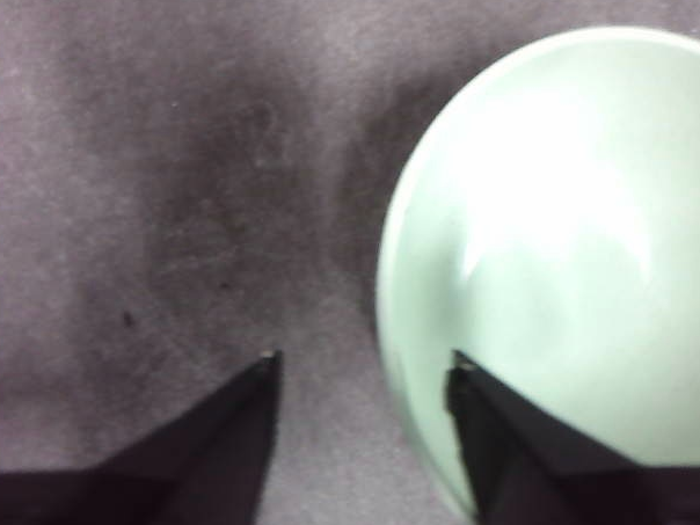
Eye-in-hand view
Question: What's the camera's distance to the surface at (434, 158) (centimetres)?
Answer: approximately 12.7 centimetres

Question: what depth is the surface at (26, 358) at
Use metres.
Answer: approximately 0.154 metres

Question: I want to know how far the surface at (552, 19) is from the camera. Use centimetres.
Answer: approximately 20.0 centimetres

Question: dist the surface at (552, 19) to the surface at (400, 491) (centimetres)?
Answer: approximately 18.0 centimetres

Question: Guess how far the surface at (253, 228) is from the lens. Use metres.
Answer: approximately 0.170 metres

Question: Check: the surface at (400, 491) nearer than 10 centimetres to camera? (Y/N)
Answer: N

